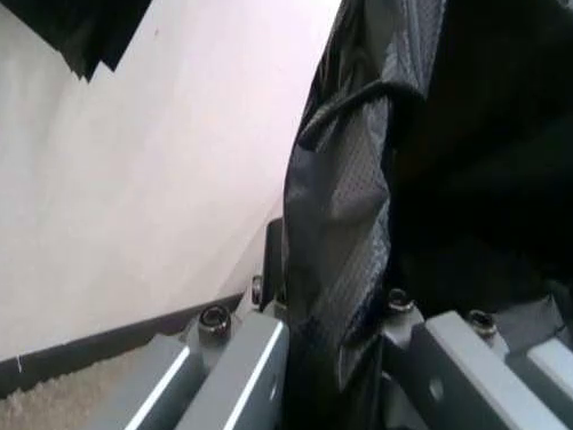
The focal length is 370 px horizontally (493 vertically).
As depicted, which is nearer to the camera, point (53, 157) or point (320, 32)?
point (53, 157)

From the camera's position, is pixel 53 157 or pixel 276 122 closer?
pixel 53 157

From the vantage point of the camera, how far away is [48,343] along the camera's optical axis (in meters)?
0.563

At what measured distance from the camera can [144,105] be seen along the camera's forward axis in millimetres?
500

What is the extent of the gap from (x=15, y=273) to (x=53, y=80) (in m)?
0.198

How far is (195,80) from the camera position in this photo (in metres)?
0.558

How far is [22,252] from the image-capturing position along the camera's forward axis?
1.469 ft

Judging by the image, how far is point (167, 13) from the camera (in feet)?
1.503

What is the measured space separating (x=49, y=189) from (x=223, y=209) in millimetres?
422

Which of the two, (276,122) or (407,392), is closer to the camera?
(407,392)

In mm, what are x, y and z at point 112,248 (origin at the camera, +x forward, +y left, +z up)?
(582, 274, -40)

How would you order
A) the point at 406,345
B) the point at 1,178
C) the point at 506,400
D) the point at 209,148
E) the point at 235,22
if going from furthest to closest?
the point at 209,148, the point at 235,22, the point at 1,178, the point at 406,345, the point at 506,400

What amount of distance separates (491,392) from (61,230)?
0.532 meters

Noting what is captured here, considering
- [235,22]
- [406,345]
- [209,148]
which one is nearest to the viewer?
[406,345]

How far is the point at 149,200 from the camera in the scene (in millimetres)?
602

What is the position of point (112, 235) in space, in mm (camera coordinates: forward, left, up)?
(567, 267, -23)

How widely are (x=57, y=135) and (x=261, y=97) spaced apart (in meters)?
0.403

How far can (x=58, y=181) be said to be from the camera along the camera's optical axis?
444 millimetres

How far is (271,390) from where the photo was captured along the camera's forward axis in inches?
3.23

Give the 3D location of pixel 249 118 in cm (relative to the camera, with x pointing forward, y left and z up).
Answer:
(74.1, 7.3, 14.5)

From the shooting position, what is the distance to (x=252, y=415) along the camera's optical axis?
0.236 ft

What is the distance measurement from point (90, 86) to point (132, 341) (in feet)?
1.487

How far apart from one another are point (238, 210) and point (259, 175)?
0.082m
